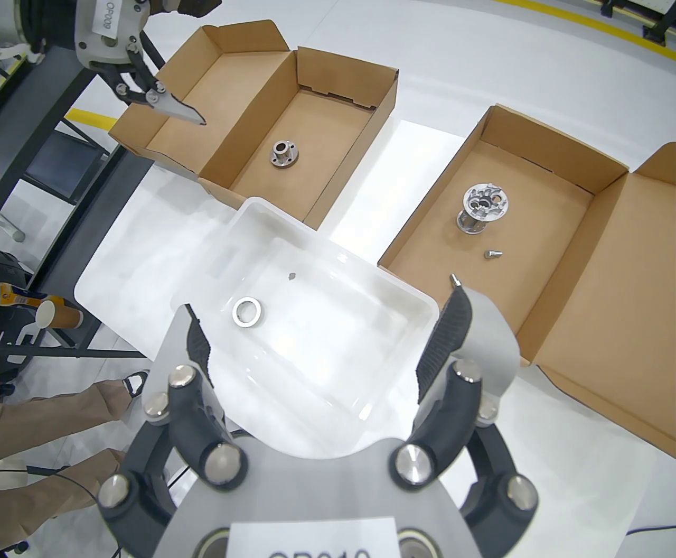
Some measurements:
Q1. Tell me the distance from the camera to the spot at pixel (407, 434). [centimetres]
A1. 34.1 centimetres.

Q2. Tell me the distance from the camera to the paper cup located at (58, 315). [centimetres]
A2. 63.9 centimetres.

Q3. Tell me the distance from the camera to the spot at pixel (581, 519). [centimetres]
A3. 28.2 centimetres.

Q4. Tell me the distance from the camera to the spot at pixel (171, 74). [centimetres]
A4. 47.2 centimetres.

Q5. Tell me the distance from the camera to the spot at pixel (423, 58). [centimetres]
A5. 114.5 centimetres.

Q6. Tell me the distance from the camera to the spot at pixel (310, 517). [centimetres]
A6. 5.0 centimetres.

